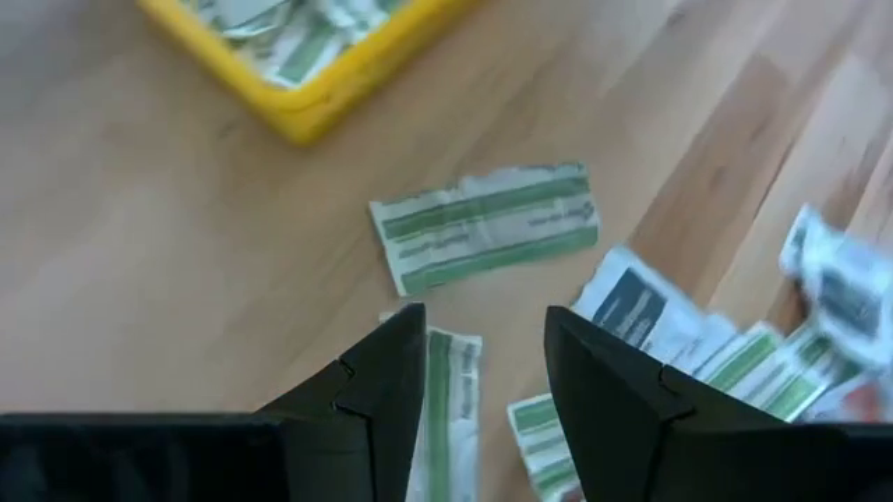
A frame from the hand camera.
### Estimate the green-and-white strip packet at pixel column 516, row 216's real width, not how big it looks in the image.
33mm

### Of the yellow bin and the green-and-white strip packet at pixel column 516, row 216, which sits deeper in the scene?
The green-and-white strip packet

### What's the depth of the green-striped strip at pixel column 448, row 271 in this frame?
157mm

### Give an estimate of the distance between the green-striped strip at pixel column 448, row 271 and the green-and-white strip packet at pixel column 516, row 216.
33mm

